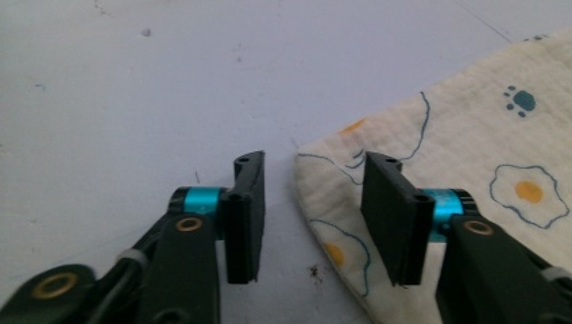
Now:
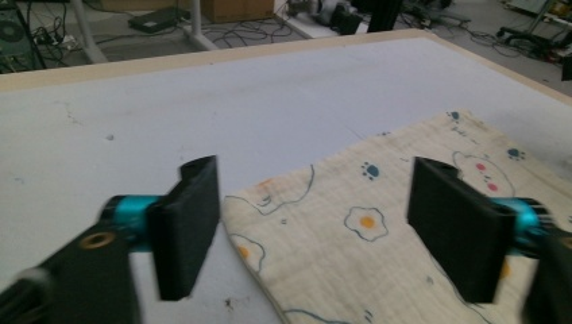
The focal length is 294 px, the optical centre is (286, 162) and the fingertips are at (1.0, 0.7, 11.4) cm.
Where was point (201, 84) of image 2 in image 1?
out of view
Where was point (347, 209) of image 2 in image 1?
[491, 170]
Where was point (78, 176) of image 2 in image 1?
[110, 82]
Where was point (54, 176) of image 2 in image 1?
[81, 82]
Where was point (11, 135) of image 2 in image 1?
[30, 30]
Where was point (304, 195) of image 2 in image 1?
[417, 145]
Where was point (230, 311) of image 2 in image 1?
[317, 284]
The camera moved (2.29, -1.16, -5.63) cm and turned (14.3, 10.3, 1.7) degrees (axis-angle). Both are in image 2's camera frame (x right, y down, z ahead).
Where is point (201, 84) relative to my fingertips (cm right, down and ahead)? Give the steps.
Match in image 1: out of view, so can't triangulate
Depth ≈ 29.4 cm
Right of the camera = (x - centre x) × depth / focal length = (201 - 286) × 29.4 / 294 = -8.5 cm
Down from the camera = (y - centre y) × depth / focal length = (84 - 162) × 29.4 / 294 = -7.8 cm
Offset = (right, down, depth) - fingertips = (-8.5, -7.8, 29.4) - (1.0, 0.7, 11.4) = (-9.5, -8.5, 18.0) cm
Between the fingers? no
